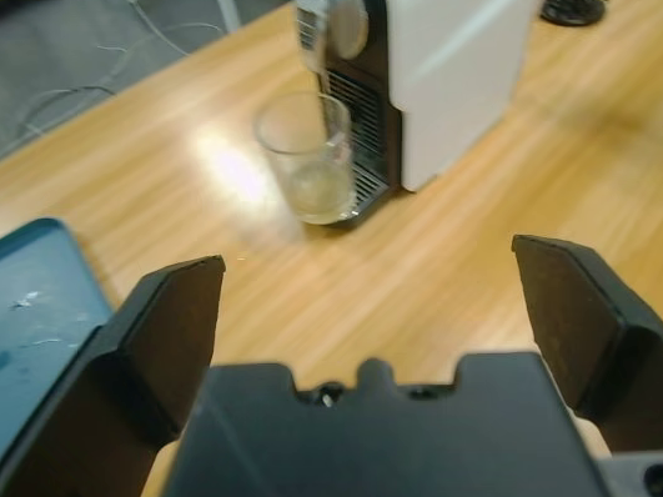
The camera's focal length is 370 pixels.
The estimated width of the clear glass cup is 6.3 cm.
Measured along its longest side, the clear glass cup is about 10.7 cm.
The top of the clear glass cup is 10.6 cm above the table.
